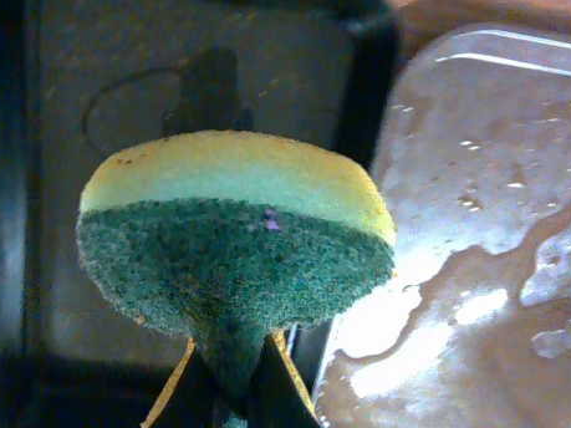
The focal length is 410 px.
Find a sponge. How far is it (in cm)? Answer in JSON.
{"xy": [236, 237], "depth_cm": 7.1}
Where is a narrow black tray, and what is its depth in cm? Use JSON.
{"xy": [110, 61], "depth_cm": 21.2}
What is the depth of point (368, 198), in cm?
7.9
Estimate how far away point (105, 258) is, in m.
0.08
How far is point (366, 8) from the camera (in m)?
0.19
